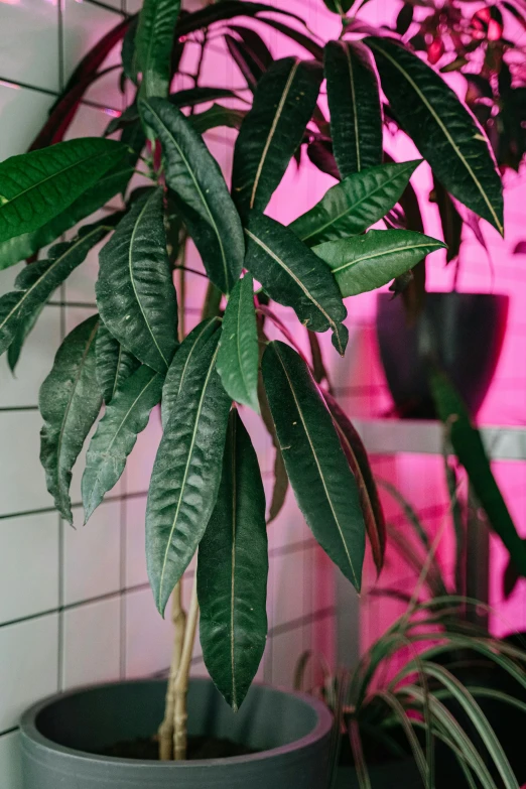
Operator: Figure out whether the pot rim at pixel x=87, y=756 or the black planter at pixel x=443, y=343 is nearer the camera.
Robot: the pot rim
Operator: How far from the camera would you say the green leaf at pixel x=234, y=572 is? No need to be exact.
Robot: 101 centimetres
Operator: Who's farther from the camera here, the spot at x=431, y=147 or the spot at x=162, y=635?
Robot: the spot at x=162, y=635
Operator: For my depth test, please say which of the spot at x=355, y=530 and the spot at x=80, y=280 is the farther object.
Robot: the spot at x=80, y=280
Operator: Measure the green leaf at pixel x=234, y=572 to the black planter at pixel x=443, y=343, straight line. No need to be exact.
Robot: 67 centimetres
